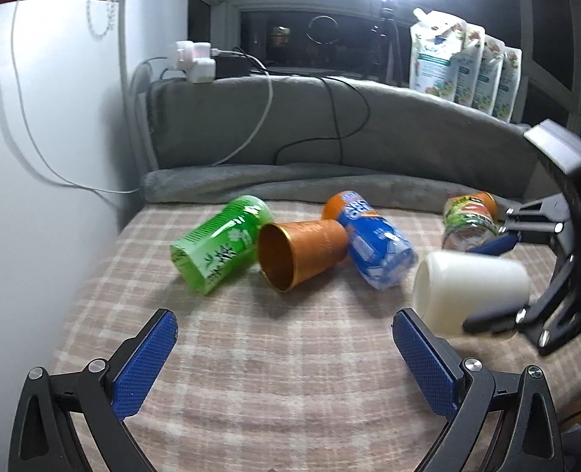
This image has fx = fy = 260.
[request] the point at (187, 313) vs the point at (241, 130), which is further away
Reply in plain English.
[reply] Comparing the point at (187, 313) with the point at (241, 130), the object at greater depth is the point at (241, 130).
[request] closer one? the point at (179, 232) / the point at (253, 222)
Reply in plain English.
[reply] Weighing the point at (179, 232) against the point at (253, 222) for camera distance, the nearer is the point at (253, 222).
[request] Say the depth of the point at (323, 428). Reply in plain English.
[reply] The distance from the camera to the point at (323, 428) is 0.155 m.
[request] How much is the distance from the point at (187, 103) to the point at (187, 313)? Reply in plain English.
[reply] A straight line from the point at (187, 103) to the point at (187, 313) would be 0.331 m long.
[request] Distance of the point at (187, 103) from the lens? Reply in plain English.
[reply] Seen from the camera, the point at (187, 103) lies at a depth of 0.361 m.
[request] camera to the point at (186, 109) distance pls
Reply in plain English.
[reply] In this image, the depth of the point at (186, 109) is roughly 0.367 m.
[request] For the log: distance between the point at (253, 222) and the point at (186, 109)? Reply in plain English.
[reply] distance from the point at (253, 222) to the point at (186, 109) is roughly 0.255 m
